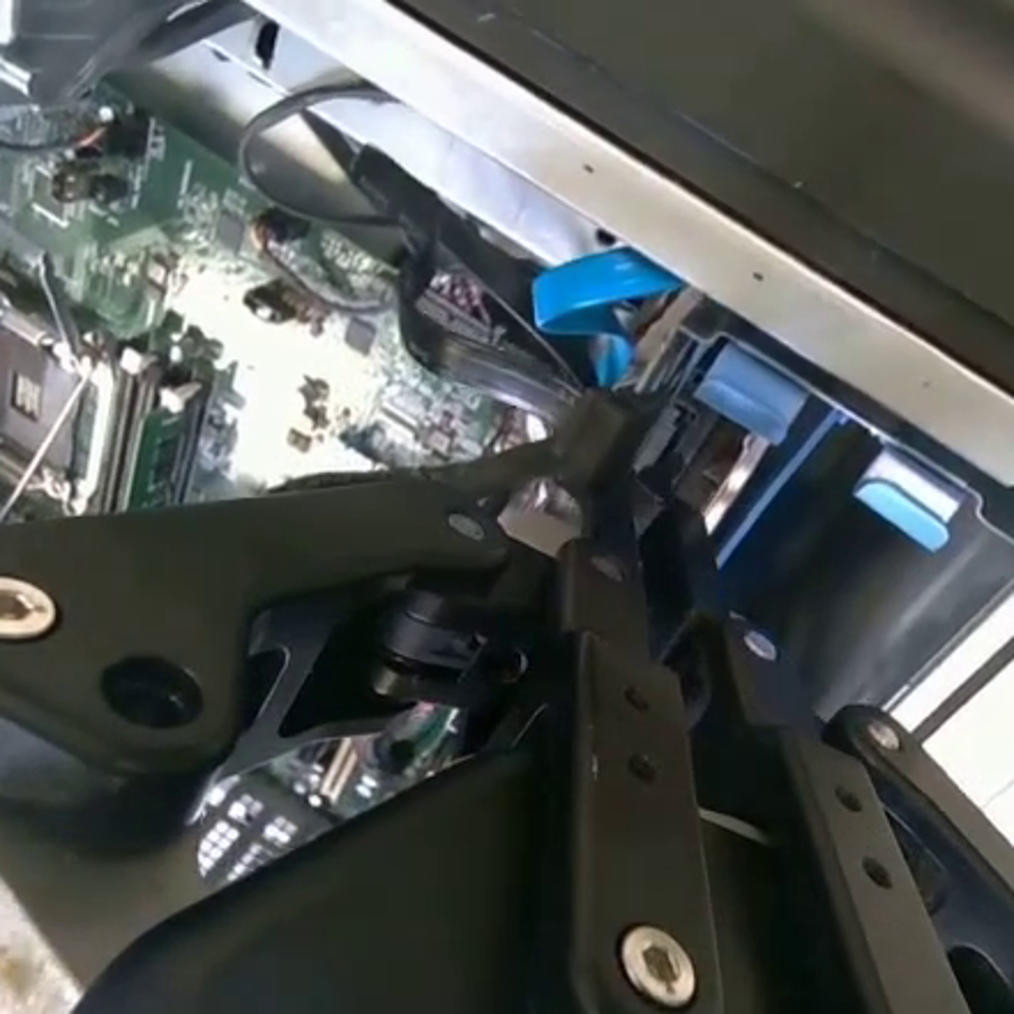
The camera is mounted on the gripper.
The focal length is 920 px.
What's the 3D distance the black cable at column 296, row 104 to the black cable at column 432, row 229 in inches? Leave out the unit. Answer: 3.4
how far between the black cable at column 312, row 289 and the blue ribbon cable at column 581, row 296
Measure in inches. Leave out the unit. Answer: 8.4
